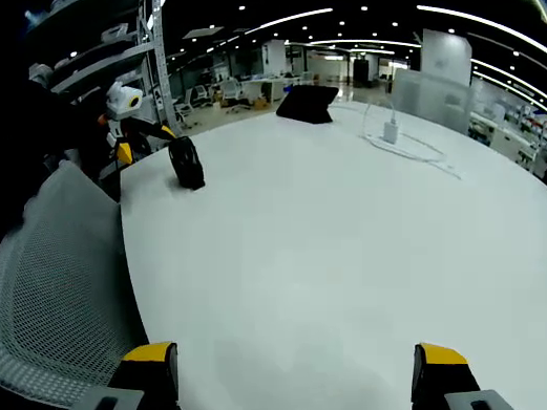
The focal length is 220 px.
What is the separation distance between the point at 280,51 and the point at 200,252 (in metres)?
5.87

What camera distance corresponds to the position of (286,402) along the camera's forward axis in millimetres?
113

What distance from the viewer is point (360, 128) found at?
1.953 ft

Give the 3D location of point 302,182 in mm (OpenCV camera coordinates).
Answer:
(47, -36, 356)

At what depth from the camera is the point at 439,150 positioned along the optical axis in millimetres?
476

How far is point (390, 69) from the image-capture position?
14.269 feet

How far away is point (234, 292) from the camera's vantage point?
0.20m

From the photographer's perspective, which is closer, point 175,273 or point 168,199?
point 175,273

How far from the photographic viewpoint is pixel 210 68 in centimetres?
454.4

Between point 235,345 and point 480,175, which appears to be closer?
point 235,345

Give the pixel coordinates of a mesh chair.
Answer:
[53,284]

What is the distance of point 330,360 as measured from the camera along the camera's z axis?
0.453 ft

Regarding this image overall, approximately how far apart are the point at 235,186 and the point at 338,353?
0.30 meters

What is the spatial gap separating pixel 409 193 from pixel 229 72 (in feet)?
18.38

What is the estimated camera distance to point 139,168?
21.61 inches

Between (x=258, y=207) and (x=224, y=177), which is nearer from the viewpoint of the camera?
(x=258, y=207)

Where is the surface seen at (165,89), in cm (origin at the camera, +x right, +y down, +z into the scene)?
(-58.1, -63.0, 97.2)

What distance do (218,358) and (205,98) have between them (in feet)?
16.89
